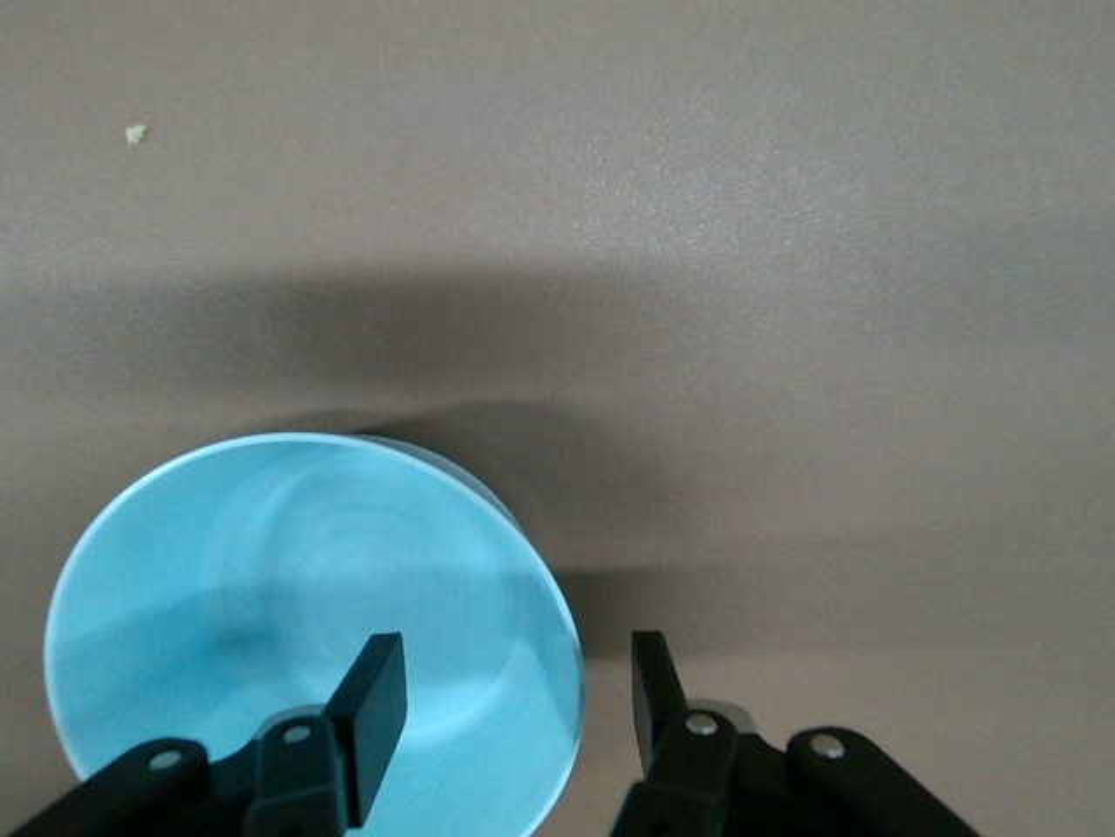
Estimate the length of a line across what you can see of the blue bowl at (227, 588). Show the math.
True size ≈ 12.1 cm
Edges: (62, 573), (582, 677)
Size in pixels = √((582 - 62)² + (677 - 573)²) = 530 px
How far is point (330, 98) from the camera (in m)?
0.166
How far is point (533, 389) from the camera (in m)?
0.180
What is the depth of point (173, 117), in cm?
16.7
